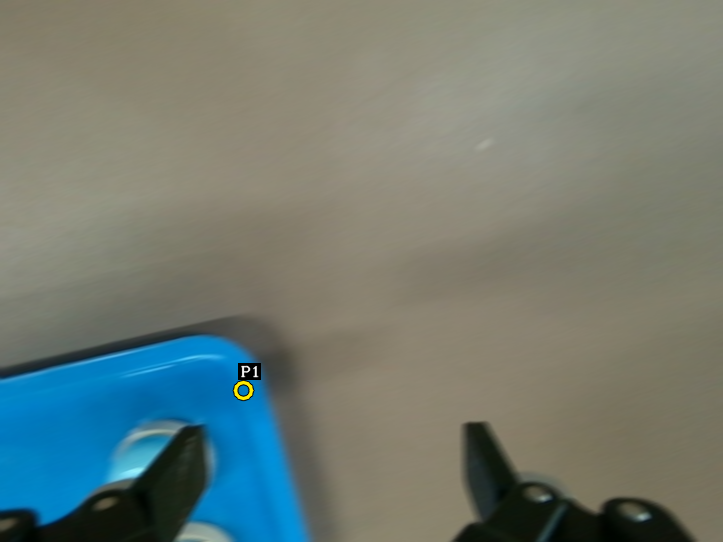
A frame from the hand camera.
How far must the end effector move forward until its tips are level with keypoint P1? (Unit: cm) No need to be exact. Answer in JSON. {"answer_cm": 11}
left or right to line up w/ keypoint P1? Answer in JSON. {"answer": "left"}
